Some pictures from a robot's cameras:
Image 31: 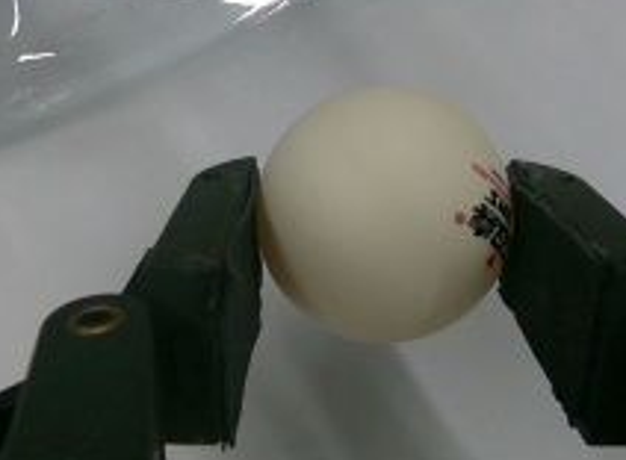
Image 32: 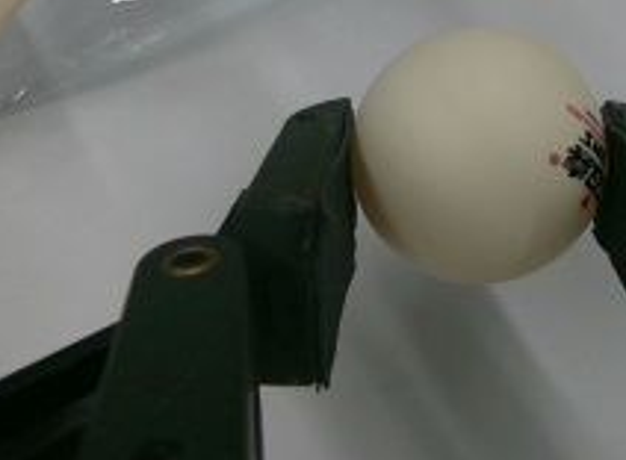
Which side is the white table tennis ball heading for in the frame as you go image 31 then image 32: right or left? Right
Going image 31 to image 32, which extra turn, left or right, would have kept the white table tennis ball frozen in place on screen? Right
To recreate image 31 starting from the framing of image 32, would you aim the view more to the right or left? Right
